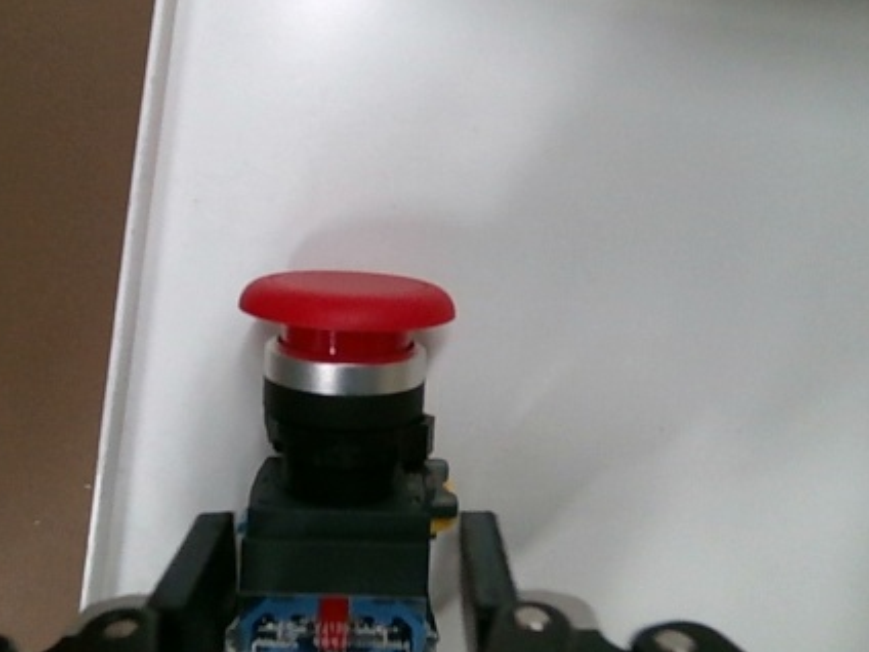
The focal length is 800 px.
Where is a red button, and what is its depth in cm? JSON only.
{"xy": [341, 316], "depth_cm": 13.1}
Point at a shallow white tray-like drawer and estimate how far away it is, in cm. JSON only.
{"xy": [660, 60], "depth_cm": 16.1}
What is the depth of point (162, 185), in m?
0.154
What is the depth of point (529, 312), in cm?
16.3
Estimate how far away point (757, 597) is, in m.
0.170
